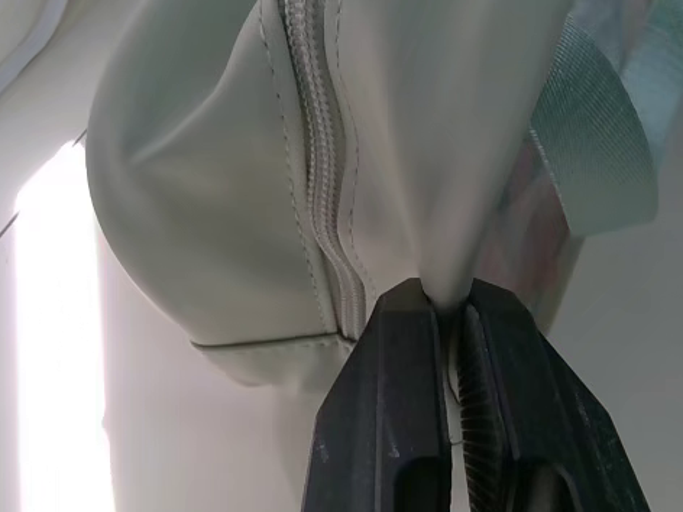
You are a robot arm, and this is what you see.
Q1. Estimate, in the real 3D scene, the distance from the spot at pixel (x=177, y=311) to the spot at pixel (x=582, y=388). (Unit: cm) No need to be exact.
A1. 10 centimeters

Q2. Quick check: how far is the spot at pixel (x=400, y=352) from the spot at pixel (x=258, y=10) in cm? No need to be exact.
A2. 6 centimeters

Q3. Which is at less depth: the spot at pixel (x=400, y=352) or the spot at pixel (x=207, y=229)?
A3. The spot at pixel (x=400, y=352)

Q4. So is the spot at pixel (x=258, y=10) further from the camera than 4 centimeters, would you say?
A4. Yep

